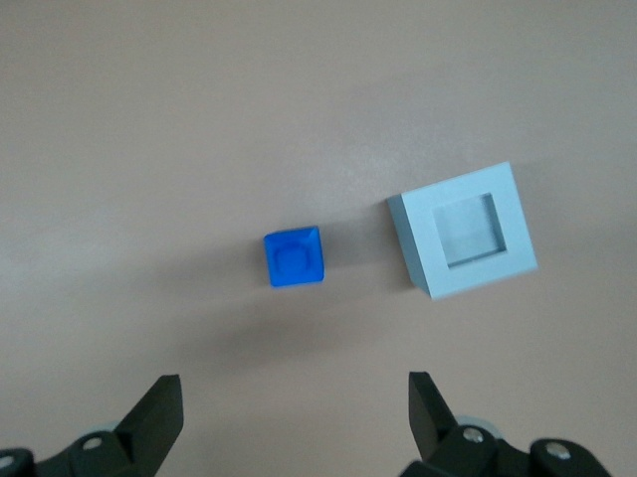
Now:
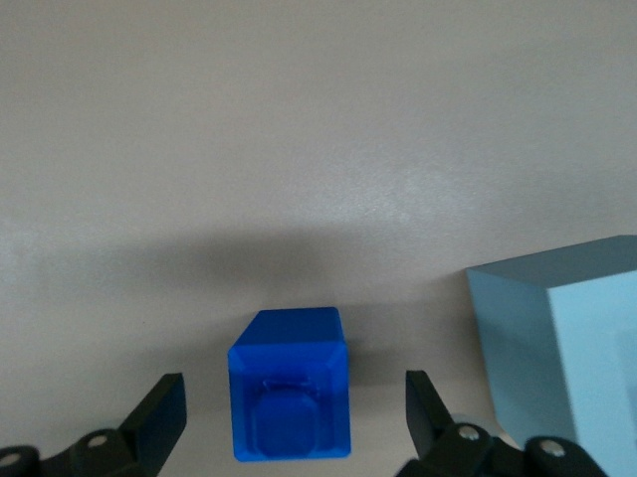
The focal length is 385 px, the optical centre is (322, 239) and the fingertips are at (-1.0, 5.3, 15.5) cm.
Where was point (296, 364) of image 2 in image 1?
[295, 240]
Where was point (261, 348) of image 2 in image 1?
[277, 233]
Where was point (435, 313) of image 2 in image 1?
[372, 224]
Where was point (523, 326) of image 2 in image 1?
[400, 218]
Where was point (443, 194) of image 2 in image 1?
[370, 158]
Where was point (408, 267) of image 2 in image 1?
[354, 201]
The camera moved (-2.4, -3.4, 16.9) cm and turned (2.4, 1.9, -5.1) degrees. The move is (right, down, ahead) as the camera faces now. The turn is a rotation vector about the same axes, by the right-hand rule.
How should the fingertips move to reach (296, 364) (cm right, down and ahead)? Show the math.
In image 1: (295, 240)
Lens distortion: small
Without the rotation = (295, 240) rotated by (-2.4, -1.9, 5.1) degrees = (281, 253)
Parallax in y = 253 - 364 = -111 px
Pixels from centre = 253 - 239 = 14 px
Depth = (focal length * move down - pixels from centre * move ahead) / parallax = (385 * (-3.4) - 14 * 16.9) / (-111) = (-1309 - 236.6) / (-111) = -1545.6 / (-111) = 13.9 cm
Right of the camera = (x - centre x) * depth / focal length = (296 - 322) * 13.9 / 385 = -0.9 cm
Down from the camera = (y - centre y) * depth / focal length = (364 - 239) * 13.9 / 385 = 4.5 cm
From the fingertips = (right, down, depth) - fingertips = (-0.9, 4.5, 13.9) - (-1.0, 5.3, 15.5) = (0.1, -0.8, -1.6) cm
Is that point where the fingertips would close? yes
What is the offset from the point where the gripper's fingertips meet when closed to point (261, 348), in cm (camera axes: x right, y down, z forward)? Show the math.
In image 1: (277, 233)
Lens distortion: small
Without the rotation = (277, 233) rotated by (-2.4, -1.9, 5.1) degrees = (264, 245)
Parallax in y = 245 - 348 = -103 px
Pixels from centre = 245 - 239 = 6 px
Depth = (focal length * move down - pixels from centre * move ahead) / parallax = (385 * (-3.4) - 6 * 16.9) / (-103) = (-1309 - 101.4) / (-103) = -1410.4 / (-103) = 13.7 cm
Right of the camera = (x - centre x) * depth / focal length = (261 - 322) * 13.7 / 385 = -2.2 cm
Down from the camera = (y - centre y) * depth / focal length = (348 - 239) * 13.7 / 385 = 3.9 cm
From the fingertips = (right, down, depth) - fingertips = (-2.2, 3.9, 13.7) - (-1.0, 5.3, 15.5) = (-1.2, -1.4, -1.8) cm
Is that point where the fingertips would close? maybe
